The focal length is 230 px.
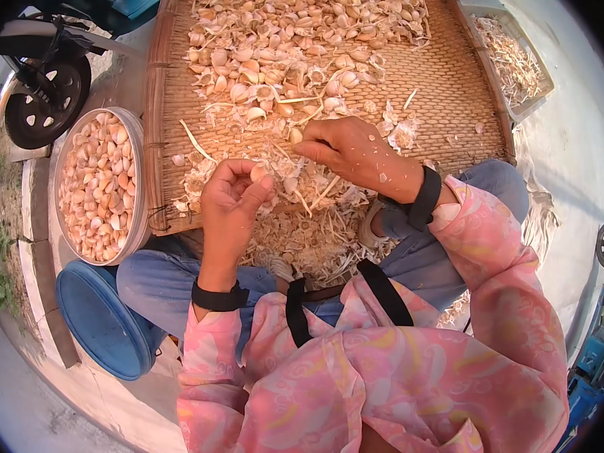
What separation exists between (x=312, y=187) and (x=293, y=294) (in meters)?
0.192

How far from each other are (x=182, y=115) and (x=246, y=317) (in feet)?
1.142

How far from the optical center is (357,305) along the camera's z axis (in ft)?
1.000

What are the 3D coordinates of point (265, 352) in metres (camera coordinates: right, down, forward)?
(-0.056, 0.199, 0.326)

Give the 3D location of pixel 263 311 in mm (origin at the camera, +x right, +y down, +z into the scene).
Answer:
(-63, 140, 364)

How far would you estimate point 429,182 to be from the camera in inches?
8.33

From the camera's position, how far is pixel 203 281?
0.751 feet

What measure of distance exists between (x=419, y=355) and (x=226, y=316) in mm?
220

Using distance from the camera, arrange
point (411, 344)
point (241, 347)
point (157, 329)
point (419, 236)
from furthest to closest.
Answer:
point (157, 329)
point (241, 347)
point (419, 236)
point (411, 344)

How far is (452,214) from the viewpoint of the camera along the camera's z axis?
208mm

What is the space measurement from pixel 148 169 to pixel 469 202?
0.421m

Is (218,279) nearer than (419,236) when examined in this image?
Yes

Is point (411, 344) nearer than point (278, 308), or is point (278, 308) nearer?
point (411, 344)

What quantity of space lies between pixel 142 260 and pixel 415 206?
426 millimetres

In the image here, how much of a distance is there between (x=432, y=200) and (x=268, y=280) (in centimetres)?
40.4

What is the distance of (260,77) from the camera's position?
31.5 cm

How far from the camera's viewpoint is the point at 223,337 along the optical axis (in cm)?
24.8

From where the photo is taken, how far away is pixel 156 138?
274 millimetres

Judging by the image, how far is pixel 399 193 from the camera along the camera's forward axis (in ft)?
0.719

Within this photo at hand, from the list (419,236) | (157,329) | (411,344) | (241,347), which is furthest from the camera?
(157,329)

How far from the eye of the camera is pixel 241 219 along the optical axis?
0.734 feet

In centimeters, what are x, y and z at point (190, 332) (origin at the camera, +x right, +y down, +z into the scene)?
(-13.2, 12.6, 23.3)
